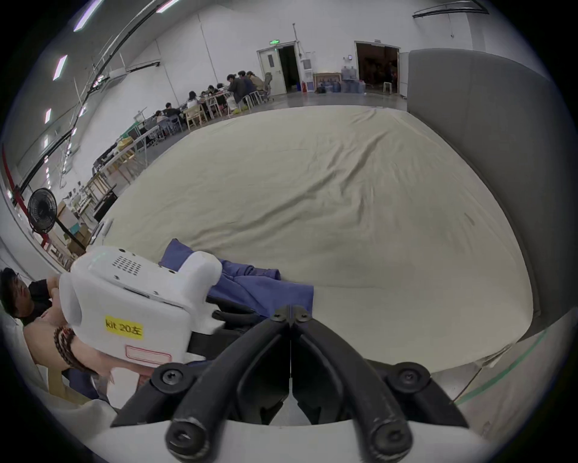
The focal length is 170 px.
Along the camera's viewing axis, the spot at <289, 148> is 0.60 metres out.
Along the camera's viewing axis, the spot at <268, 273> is 0.28 metres out.
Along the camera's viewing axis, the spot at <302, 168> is 0.49 metres out.
